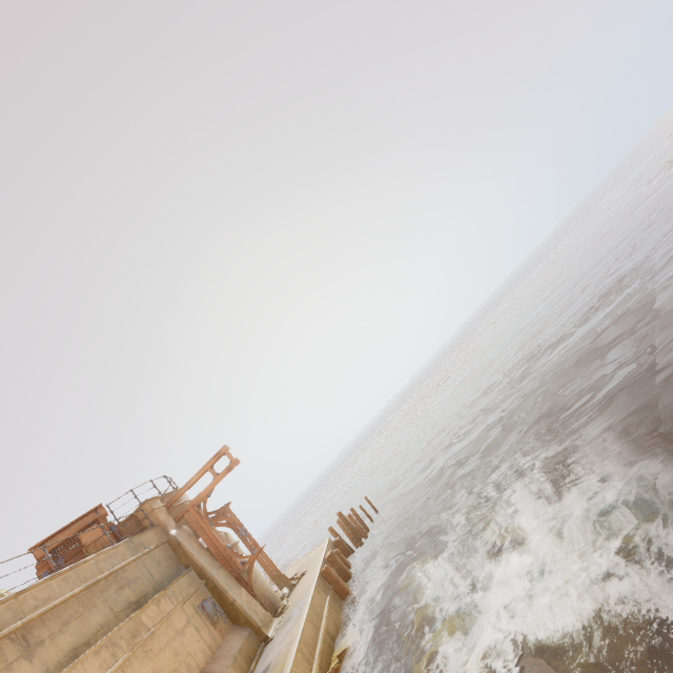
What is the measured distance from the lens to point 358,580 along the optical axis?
15539 mm

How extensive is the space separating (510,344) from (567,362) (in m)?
19.8

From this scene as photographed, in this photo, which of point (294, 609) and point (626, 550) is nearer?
point (626, 550)

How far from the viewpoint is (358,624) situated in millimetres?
13266

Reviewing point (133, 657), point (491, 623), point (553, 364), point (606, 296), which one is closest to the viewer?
point (491, 623)

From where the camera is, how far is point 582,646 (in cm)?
514

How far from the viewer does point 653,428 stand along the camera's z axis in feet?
28.1

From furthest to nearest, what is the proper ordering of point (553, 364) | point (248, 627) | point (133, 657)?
point (553, 364), point (248, 627), point (133, 657)

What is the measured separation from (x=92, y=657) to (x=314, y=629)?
236 inches

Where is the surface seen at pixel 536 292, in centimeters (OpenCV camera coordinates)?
(3215, -700, 5400)

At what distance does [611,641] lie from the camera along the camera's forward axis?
4887mm

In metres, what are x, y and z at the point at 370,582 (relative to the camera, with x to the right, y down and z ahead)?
(1.62, 11.68, 16.00)

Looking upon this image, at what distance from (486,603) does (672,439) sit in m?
5.71

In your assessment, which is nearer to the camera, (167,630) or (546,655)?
(546,655)

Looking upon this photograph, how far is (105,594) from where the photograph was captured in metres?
9.62

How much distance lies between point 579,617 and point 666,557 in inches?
65.6

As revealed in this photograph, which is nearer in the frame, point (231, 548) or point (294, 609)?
point (294, 609)

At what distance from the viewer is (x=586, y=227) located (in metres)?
74.7

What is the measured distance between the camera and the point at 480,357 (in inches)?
1939

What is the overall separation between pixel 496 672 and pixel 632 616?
251 centimetres

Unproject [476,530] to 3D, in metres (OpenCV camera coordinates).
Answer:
(4.55, 6.29, 10.91)

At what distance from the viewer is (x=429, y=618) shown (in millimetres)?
8742

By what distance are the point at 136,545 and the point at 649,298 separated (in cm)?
2337
